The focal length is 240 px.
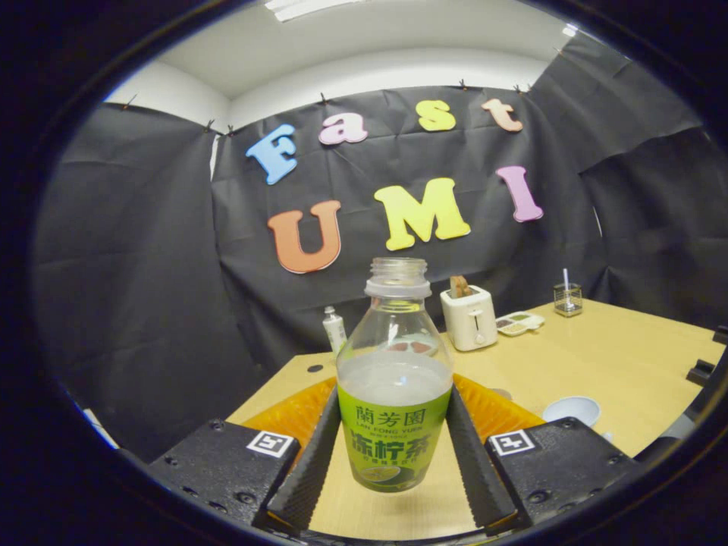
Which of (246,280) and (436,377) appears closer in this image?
(436,377)

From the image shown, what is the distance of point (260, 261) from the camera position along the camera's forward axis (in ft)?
3.12

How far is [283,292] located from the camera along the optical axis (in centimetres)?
94.6

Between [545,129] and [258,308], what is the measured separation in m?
1.78

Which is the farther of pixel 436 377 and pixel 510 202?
pixel 510 202

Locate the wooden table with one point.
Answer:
(616, 363)

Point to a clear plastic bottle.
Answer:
(395,379)

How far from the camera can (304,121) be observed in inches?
38.23

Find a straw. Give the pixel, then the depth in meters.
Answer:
(565, 273), 0.647 meters

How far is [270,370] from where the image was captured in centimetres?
93.2

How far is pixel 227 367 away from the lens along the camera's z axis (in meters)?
0.76

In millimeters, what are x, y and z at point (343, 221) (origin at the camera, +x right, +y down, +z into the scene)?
(-86, -236, 951)

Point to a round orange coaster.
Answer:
(503, 393)

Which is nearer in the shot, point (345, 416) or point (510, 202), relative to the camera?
point (345, 416)

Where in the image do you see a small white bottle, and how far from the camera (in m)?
(334,329), 0.696 m

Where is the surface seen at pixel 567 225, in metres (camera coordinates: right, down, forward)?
(0.936, -0.267, 0.824)

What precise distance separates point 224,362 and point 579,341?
114.2 cm

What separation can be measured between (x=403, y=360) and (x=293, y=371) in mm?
717

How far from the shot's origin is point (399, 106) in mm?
923

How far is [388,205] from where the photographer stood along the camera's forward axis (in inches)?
36.89

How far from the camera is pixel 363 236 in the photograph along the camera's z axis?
0.94 m

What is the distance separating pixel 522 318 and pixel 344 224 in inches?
30.25

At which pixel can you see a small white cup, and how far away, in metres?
[572, 410], 0.155 metres
